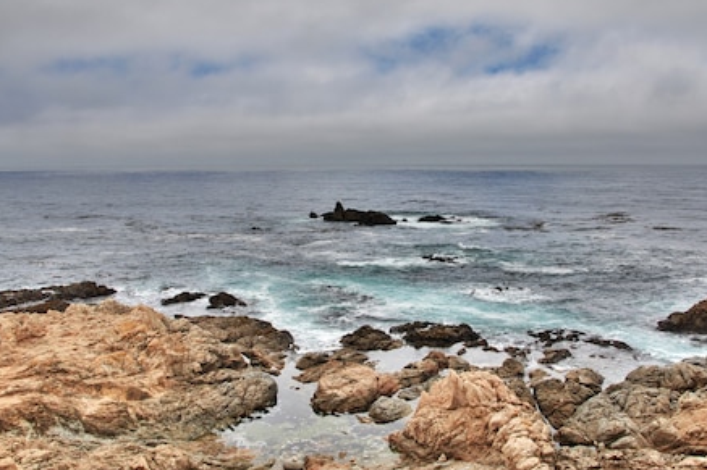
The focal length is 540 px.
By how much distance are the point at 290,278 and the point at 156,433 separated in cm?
2540

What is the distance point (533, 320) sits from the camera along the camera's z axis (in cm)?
3188

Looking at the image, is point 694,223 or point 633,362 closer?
point 633,362

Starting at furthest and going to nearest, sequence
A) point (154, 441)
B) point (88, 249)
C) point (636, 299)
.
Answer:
1. point (88, 249)
2. point (636, 299)
3. point (154, 441)

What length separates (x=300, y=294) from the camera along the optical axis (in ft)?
126

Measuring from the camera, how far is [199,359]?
21.8 meters

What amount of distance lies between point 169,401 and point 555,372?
16309 mm

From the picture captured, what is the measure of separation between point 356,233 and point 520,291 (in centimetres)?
3052

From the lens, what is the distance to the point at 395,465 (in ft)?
52.7

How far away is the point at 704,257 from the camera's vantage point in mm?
48556

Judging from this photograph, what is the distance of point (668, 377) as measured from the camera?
20073mm

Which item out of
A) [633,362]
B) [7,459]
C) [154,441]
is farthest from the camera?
[633,362]

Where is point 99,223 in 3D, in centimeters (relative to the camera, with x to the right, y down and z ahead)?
(-3674, -158, 8021)

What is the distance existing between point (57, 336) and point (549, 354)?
21556 millimetres

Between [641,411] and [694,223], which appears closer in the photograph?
[641,411]

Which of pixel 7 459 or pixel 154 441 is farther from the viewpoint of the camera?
pixel 154 441

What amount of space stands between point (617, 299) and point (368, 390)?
73.8ft

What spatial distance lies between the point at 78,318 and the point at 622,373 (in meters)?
24.0

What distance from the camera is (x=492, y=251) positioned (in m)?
53.8

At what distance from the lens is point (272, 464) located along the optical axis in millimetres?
16751

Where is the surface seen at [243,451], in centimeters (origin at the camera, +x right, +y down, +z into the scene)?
(-351, 697, 1754)

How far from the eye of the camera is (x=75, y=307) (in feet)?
81.8

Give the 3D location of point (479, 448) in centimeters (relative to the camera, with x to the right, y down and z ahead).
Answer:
(367, 620, 1559)
